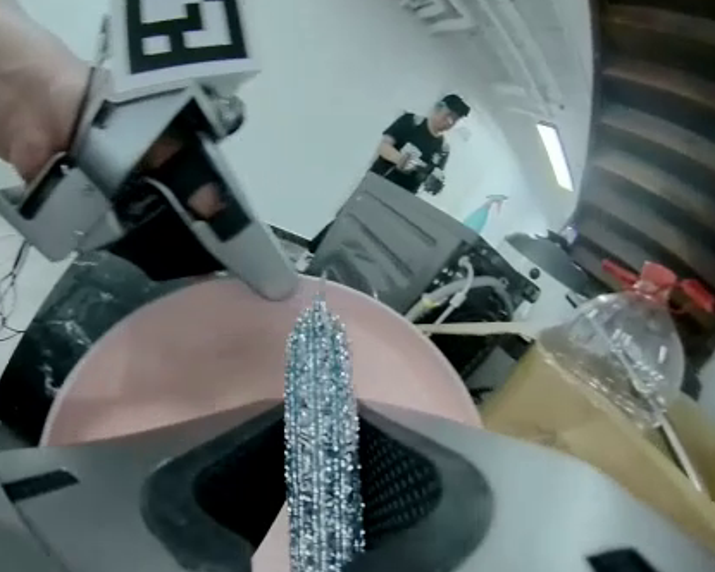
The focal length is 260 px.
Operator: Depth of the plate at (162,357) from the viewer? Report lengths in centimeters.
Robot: Somewhere near 13.9 cm.
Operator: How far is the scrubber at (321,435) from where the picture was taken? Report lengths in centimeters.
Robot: It's about 7.8 cm away.
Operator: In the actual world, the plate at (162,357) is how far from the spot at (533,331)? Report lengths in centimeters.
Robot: About 40.9 cm, straight-line.
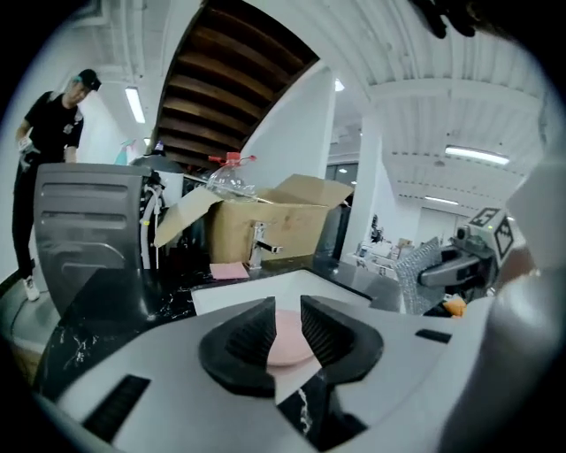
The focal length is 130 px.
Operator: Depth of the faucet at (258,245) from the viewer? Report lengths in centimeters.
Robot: Somewhere near 43.9 cm.
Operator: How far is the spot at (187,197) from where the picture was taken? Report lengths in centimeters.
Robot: It's about 56.3 cm away.
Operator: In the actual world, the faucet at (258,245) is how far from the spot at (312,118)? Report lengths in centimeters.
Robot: About 130.9 cm, straight-line.
